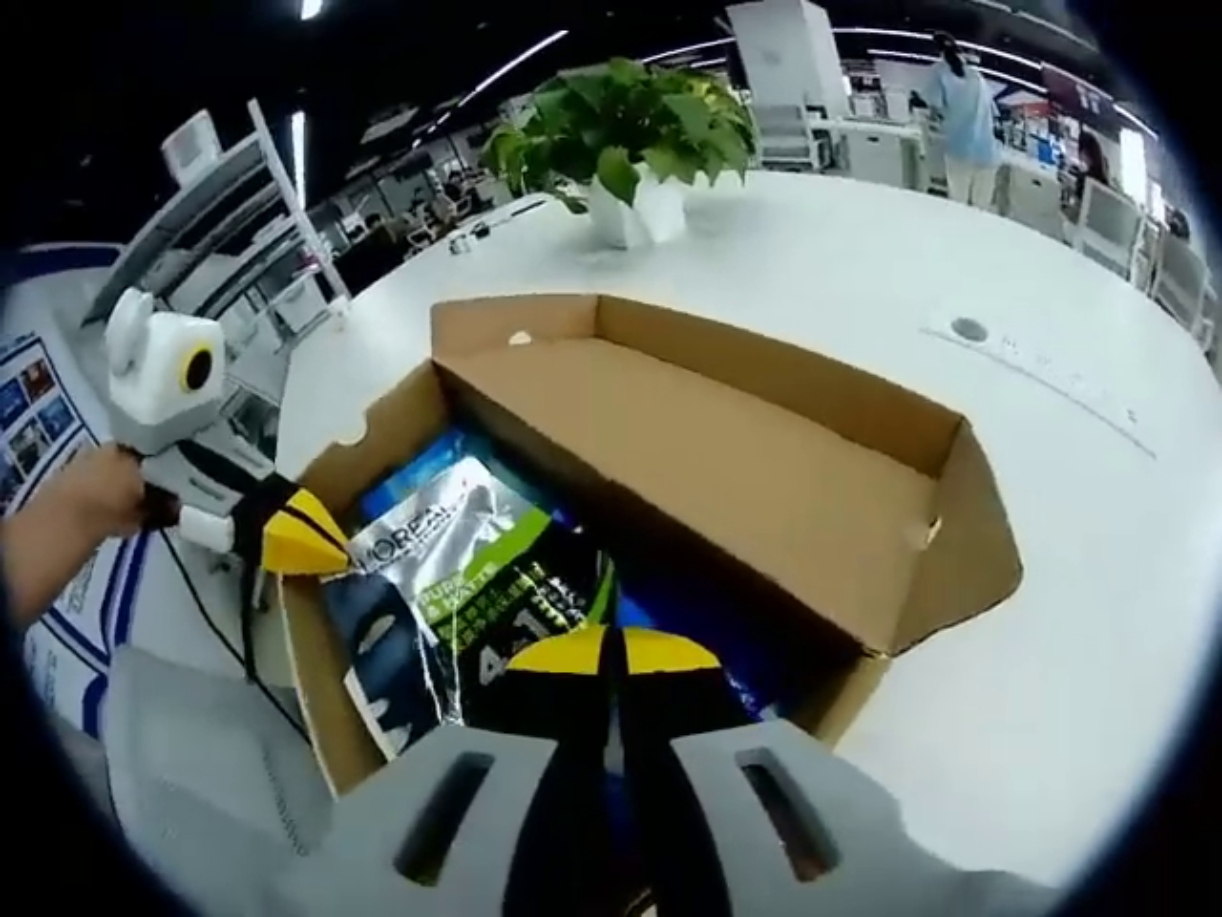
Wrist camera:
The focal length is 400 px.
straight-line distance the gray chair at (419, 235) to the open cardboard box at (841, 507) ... 580.8 centimetres
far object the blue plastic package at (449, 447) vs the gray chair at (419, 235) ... The gray chair
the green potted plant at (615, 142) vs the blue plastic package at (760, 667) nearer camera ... The blue plastic package
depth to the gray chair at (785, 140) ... 207.9 centimetres
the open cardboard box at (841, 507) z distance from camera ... 13.6 centimetres
